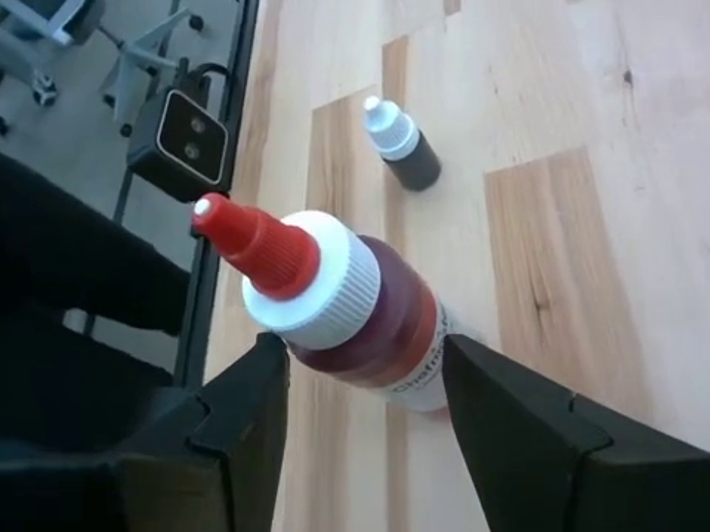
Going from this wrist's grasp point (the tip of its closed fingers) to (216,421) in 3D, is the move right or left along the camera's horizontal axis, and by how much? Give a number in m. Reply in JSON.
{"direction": "left", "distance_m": 0.022}

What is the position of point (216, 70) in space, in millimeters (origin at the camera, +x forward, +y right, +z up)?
(323, -94, 133)

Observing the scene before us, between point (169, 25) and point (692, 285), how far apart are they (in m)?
2.683

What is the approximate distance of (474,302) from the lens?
180 mm

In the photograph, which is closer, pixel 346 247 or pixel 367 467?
pixel 346 247

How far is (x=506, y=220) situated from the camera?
18.6cm

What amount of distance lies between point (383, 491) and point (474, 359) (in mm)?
99

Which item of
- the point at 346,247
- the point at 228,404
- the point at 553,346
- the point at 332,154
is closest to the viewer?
the point at 228,404

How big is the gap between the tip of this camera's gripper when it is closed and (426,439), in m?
0.074

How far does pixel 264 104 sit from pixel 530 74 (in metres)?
0.157

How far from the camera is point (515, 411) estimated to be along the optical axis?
75mm

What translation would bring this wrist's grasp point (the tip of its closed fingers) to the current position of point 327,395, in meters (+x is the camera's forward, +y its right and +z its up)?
(0.084, -0.014, -0.032)

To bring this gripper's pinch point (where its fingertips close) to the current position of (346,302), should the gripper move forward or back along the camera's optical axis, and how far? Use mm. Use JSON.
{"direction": "back", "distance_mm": 20}

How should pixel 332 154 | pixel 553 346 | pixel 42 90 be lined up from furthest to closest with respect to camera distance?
pixel 42 90 > pixel 332 154 > pixel 553 346

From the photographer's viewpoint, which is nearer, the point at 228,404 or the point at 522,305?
the point at 228,404

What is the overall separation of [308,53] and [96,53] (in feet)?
10.089

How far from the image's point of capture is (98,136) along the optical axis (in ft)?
7.547

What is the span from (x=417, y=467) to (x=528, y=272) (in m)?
0.078

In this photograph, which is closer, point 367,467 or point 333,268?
point 333,268

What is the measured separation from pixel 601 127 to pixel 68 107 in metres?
3.124

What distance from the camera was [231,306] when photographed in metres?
0.238

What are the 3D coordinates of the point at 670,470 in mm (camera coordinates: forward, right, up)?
(48, 30, -20)

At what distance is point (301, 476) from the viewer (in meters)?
0.185

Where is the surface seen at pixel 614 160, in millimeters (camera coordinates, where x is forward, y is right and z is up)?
(176, 91, 37)

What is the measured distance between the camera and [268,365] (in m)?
0.087

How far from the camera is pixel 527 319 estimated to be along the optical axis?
168mm

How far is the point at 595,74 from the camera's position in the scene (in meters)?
0.193
